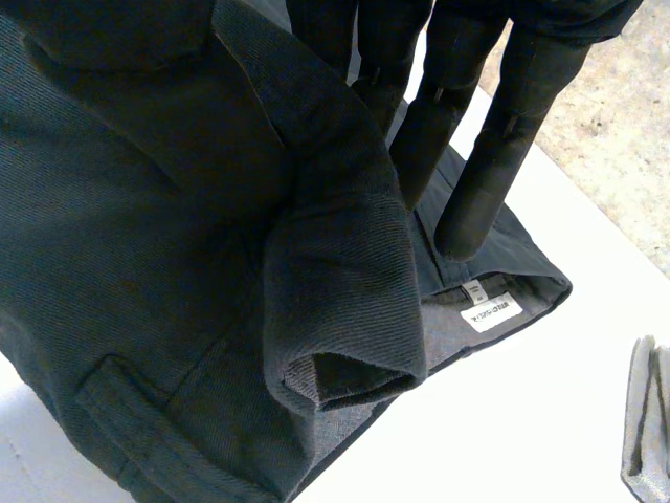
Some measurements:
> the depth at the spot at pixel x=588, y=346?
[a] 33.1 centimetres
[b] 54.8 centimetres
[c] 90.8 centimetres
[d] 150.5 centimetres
a
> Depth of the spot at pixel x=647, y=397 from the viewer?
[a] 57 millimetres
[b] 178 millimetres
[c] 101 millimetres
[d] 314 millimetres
d
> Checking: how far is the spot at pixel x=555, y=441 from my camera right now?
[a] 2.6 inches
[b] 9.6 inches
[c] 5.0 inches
b
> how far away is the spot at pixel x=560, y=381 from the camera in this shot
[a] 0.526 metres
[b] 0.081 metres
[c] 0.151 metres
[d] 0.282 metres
d
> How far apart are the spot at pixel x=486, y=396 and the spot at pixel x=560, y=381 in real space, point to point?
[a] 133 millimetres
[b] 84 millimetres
b
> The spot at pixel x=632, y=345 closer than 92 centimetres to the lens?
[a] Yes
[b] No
a
